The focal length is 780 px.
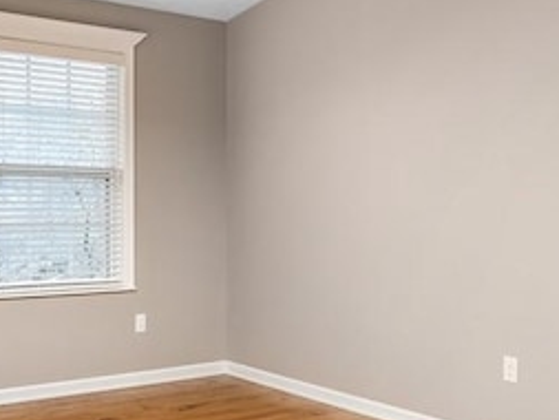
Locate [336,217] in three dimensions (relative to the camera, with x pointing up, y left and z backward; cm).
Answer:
(-4, -32, -455)

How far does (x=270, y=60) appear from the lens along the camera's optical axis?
5016 millimetres

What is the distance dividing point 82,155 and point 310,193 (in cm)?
142

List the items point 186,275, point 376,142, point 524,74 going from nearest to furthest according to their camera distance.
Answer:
point 524,74 < point 376,142 < point 186,275

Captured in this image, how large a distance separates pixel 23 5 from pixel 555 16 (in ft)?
9.38

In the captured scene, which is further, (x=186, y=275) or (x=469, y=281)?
(x=186, y=275)

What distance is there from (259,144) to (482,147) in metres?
1.70

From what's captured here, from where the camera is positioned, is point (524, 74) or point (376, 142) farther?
point (376, 142)

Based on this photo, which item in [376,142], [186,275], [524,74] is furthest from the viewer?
[186,275]

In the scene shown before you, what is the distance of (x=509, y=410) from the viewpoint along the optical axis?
3669mm

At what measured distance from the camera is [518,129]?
3658 millimetres

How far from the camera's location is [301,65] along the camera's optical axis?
479 cm

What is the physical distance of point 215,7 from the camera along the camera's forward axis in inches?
203

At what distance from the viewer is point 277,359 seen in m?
4.95

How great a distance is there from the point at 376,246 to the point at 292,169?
2.73 ft

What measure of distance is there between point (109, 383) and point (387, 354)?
5.69ft

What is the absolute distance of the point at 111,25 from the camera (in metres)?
4.82

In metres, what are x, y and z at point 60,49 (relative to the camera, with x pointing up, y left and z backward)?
(0.97, 1.32, -4.59)

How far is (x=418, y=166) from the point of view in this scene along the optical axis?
409 centimetres

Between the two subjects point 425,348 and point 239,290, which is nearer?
point 425,348

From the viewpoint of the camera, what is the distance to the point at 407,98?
163 inches

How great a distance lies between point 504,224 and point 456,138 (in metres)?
0.49

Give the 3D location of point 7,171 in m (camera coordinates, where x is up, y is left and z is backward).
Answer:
(0.23, 1.59, -4.40)
